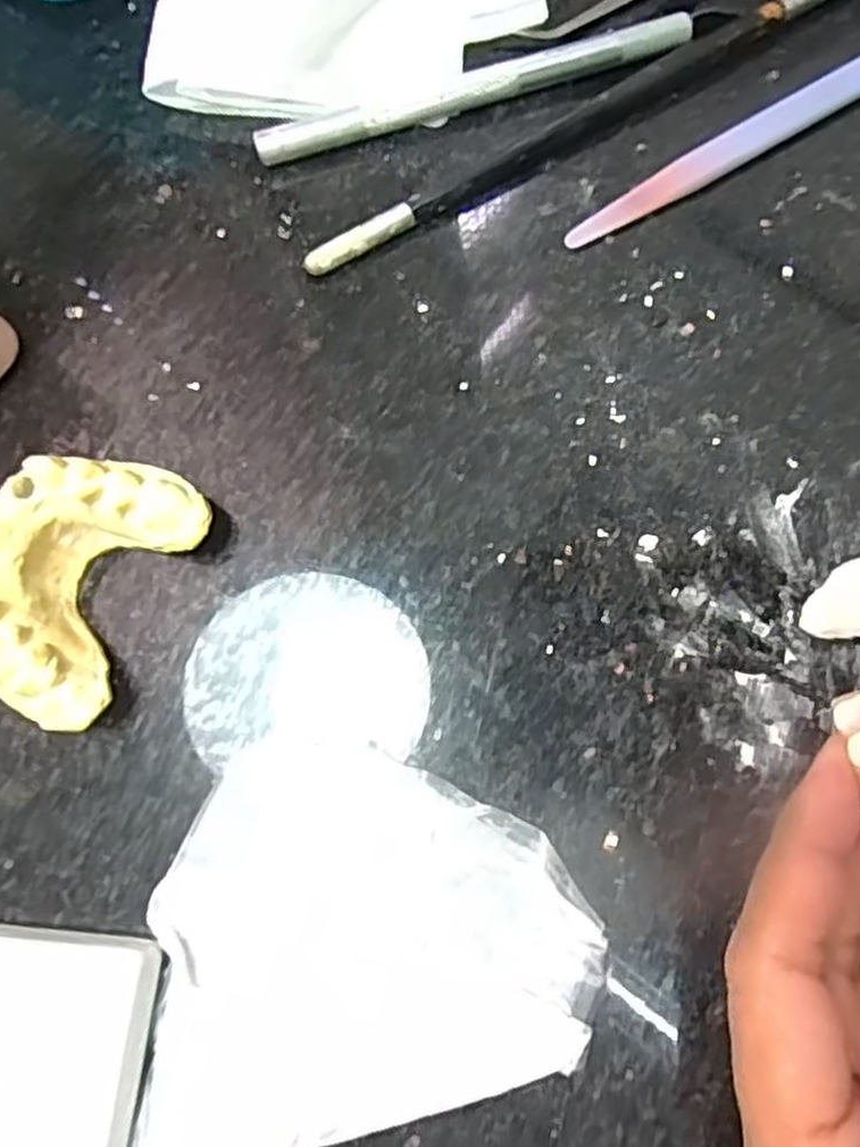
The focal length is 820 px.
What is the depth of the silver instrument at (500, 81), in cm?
20.6
